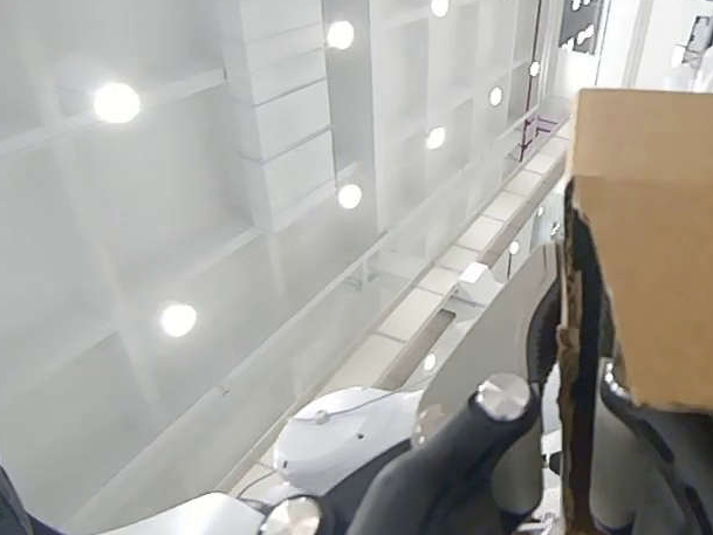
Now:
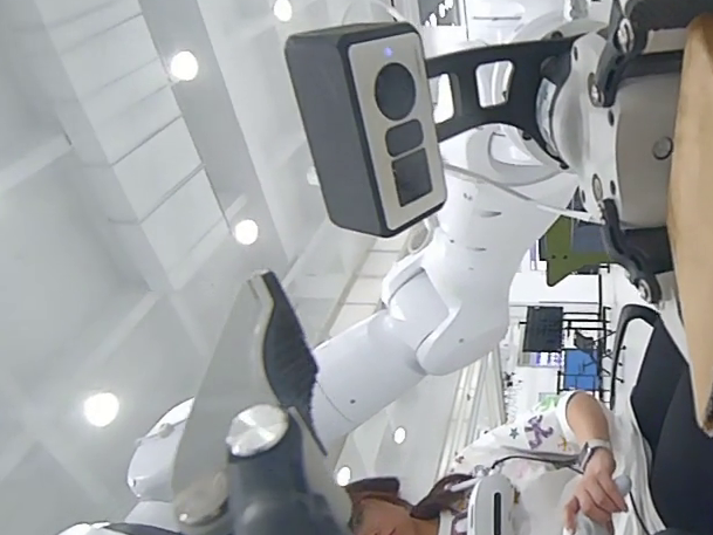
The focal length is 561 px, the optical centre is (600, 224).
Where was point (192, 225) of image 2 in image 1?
[306, 177]
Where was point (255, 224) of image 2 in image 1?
[360, 190]
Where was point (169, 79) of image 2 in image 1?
[325, 43]
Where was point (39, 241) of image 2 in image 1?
[173, 157]
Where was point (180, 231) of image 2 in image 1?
[295, 180]
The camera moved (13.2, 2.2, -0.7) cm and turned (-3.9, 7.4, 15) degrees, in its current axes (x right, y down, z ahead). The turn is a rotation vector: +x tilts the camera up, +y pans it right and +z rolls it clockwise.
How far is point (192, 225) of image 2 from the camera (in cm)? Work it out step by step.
Same point in image 1: (306, 177)
Lens distortion: too large to triangulate
Depth by eye ≈ 431.0 cm
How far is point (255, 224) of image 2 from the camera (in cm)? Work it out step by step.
Same point in image 1: (360, 190)
Lens distortion: too large to triangulate
Depth by eye ≈ 484.1 cm
